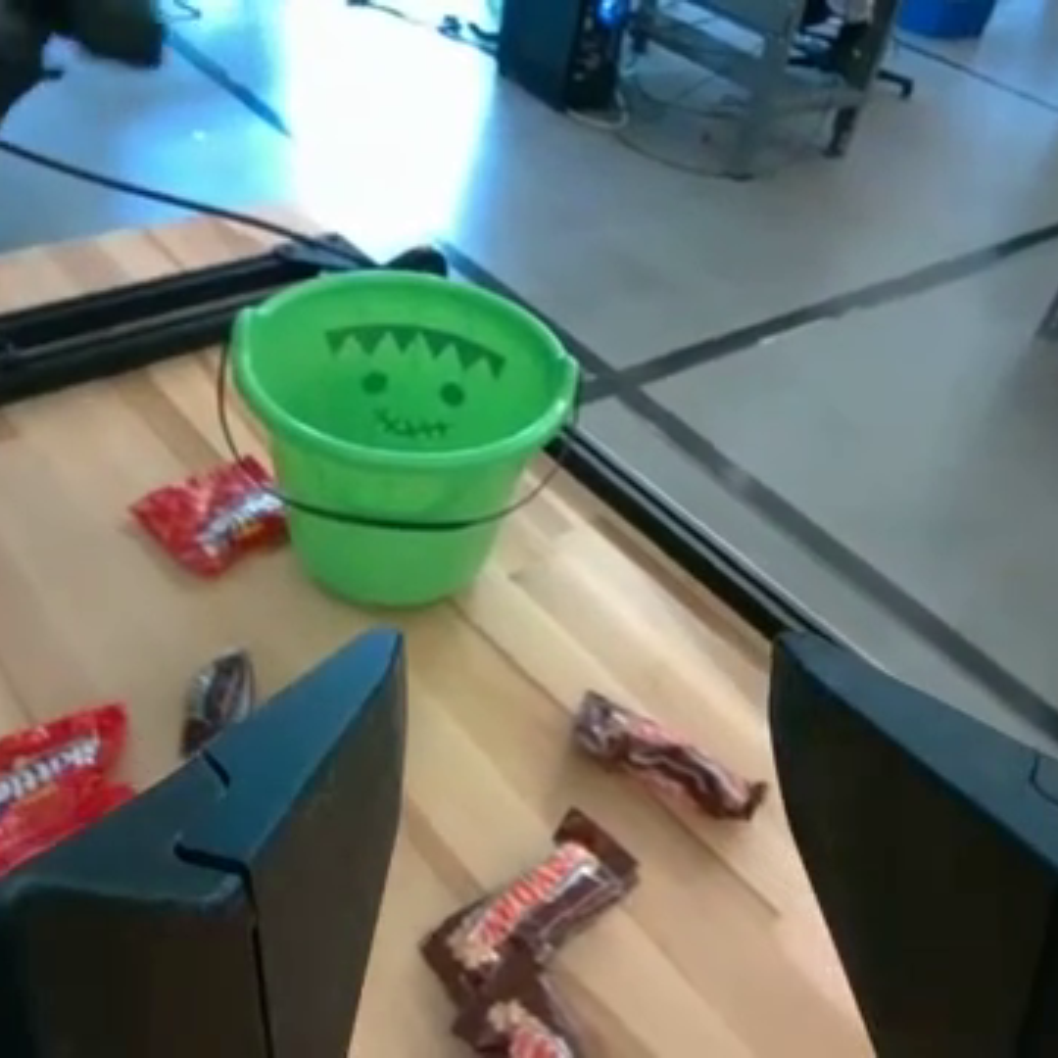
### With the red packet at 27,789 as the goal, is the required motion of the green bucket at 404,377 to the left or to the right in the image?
Left.

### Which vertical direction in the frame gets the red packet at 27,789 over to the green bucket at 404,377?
Up.

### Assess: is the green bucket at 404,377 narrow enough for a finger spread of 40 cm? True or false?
True.

